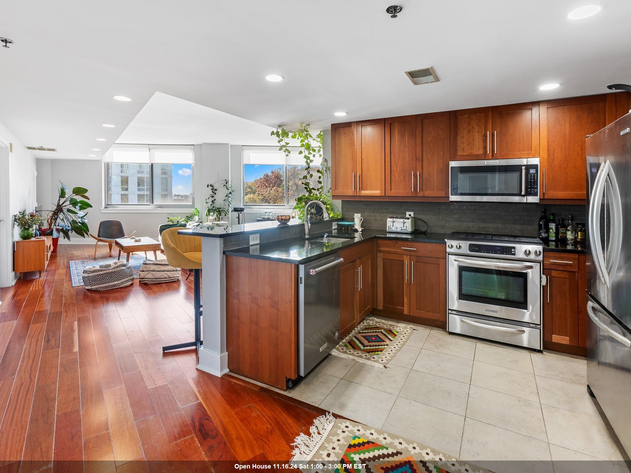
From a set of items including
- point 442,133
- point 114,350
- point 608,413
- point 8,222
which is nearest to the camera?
point 608,413

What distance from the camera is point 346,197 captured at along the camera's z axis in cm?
435

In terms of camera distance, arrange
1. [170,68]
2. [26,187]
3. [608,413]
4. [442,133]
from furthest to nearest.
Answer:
1. [26,187]
2. [442,133]
3. [170,68]
4. [608,413]

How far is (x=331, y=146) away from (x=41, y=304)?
404 cm

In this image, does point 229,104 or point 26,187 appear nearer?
point 229,104

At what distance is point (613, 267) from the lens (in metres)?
1.93

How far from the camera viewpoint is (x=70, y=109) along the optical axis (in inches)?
149

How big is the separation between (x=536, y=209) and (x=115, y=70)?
392 cm

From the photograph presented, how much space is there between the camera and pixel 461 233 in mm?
3853

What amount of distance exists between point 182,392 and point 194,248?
1582mm

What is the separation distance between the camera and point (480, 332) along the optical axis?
3.33 metres

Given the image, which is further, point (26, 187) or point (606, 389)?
point (26, 187)

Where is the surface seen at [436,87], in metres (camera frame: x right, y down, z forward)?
(0.98, -1.21, 2.93)

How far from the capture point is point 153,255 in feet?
24.8

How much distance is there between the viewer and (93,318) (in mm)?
3741

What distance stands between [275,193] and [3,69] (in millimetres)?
6132

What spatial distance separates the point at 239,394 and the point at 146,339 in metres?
1.36

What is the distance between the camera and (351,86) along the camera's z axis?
290 centimetres

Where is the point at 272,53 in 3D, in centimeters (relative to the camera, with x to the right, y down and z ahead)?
(-27, -115, 222)

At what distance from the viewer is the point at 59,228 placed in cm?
675

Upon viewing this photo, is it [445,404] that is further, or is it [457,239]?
[457,239]

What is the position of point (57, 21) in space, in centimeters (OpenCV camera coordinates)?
(-137, -114, 183)

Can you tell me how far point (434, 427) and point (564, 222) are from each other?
2.54 meters
